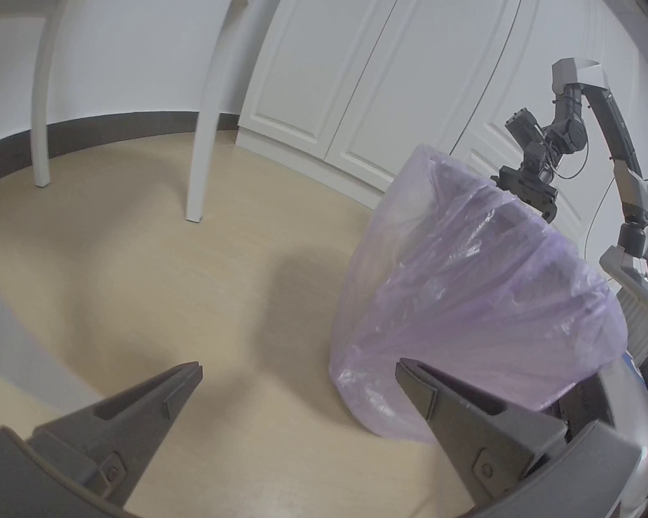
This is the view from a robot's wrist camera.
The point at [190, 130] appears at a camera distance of 739 mm.
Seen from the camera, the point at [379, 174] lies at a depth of 772 mm.
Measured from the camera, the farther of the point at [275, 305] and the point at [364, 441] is the point at [275, 305].
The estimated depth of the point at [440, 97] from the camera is 587 mm.
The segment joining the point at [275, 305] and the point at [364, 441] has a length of 203 mm.
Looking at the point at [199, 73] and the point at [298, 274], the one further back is the point at [199, 73].
